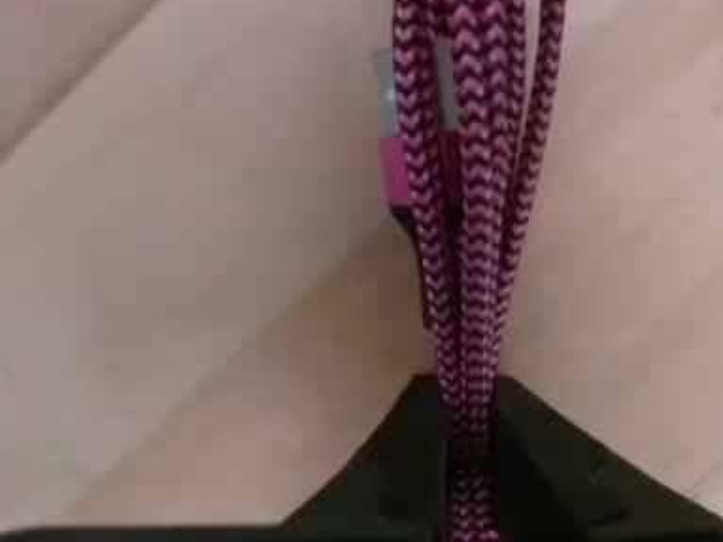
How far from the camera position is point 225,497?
112 millimetres

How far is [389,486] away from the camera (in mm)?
66

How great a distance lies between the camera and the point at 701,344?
4.23 inches

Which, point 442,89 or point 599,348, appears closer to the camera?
point 442,89

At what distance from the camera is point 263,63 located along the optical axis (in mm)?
95

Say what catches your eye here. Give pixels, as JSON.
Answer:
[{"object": "folded pink braided cable", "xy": [463, 182]}]

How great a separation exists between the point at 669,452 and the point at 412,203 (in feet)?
0.249

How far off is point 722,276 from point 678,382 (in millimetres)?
21

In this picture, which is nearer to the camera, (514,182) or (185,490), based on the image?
(514,182)

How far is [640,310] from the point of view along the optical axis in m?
0.106

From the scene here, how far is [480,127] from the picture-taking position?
0.254ft

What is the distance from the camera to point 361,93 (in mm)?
96

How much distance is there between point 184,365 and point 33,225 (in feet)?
0.104

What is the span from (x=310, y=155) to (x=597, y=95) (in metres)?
0.047

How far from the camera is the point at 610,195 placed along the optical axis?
101 millimetres

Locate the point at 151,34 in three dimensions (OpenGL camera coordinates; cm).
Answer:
(-3.0, 3.4, -9.4)

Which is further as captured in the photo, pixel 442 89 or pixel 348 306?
pixel 348 306

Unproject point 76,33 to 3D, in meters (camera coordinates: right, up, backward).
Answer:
(-0.041, 0.034, -0.093)
